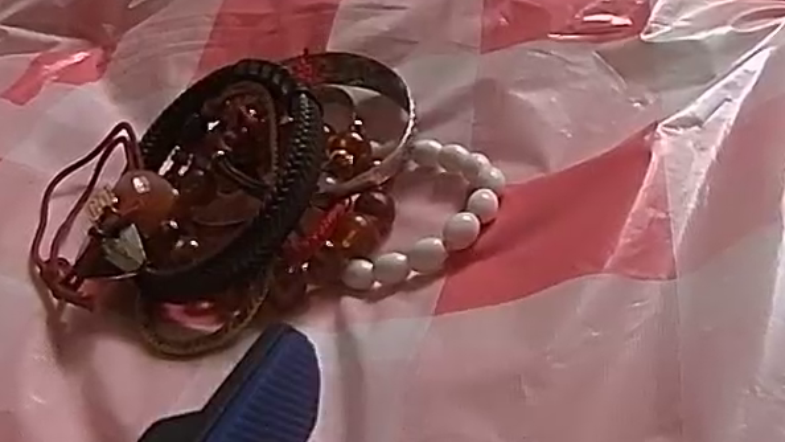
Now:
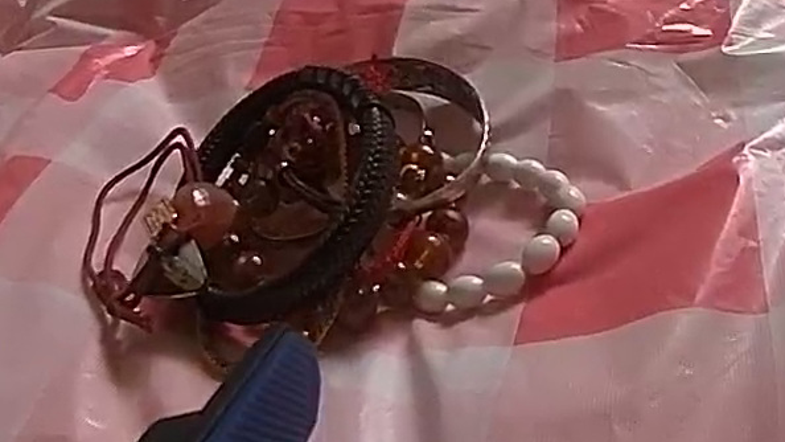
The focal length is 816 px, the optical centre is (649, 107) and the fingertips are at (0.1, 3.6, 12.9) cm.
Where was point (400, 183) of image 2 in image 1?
[329, 167]
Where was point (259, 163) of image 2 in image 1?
[197, 154]
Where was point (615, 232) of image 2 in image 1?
[533, 209]
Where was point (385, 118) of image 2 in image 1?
[313, 106]
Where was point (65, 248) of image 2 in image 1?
[13, 239]
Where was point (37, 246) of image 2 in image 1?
out of view
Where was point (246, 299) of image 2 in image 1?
[181, 278]
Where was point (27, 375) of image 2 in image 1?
out of view
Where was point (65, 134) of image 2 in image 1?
[15, 135]
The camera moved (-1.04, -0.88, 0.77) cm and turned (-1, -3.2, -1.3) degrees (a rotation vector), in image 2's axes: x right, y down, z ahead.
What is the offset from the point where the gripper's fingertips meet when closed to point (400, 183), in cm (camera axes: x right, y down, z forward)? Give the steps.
Match in image 1: (329, 167)
Lens distortion: large, but it has little effect on this depth
With the camera's turn undone = (329, 167) rotated by (1, 3.2, 1.3) degrees = (380, 145)
Disparity in y = 145 − 183 = -38 px
Pixels from centre = 145 − 107 = 38 px
Depth = (focal length × move down − pixels from centre × move ahead) / disparity = (816 × (-0.88) − 38 × 0.77) / (-38) = (-718.08 − 29.26) / (-38) = -747.34 / (-38) = 19.7 cm
Right of the camera ≈ -6.2 cm
Down from the camera ≈ 1.9 cm
From the fingertips = (right, down, depth) − fingertips = (-6.2, 1.9, 19.7) − (0.1, 3.6, 12.9) = (-6.3, -1.7, 6.8) cm
If I closed now, would that point be between the fingertips? no
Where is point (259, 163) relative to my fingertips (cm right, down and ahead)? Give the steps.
Match in image 1: (197, 154)
Lens distortion: large, but it has little effect on this depth
With the camera's turn undone = (197, 154) rotated by (1, 3.2, 1.3) degrees = (254, 129)
Disparity in y = 129 − 163 = -34 px
Pixels from centre = 129 − 107 = 22 px
Depth = (focal length × move down − pixels from centre × move ahead) / disparity = (816 × (-0.88) − 22 × 0.77) / (-34) = (-718.08 − 16.94) / (-34) = -735.02 / (-34) = 21.6 cm
Right of the camera ≈ -11.2 cm
Down from the camera ≈ 1.6 cm
From the fingertips = (right, down, depth) − fingertips = (-11.2, 1.6, 21.6) − (0.1, 3.6, 12.9) = (-11.3, -2.0, 8.7) cm
If I closed now, would that point be between the fingertips? no
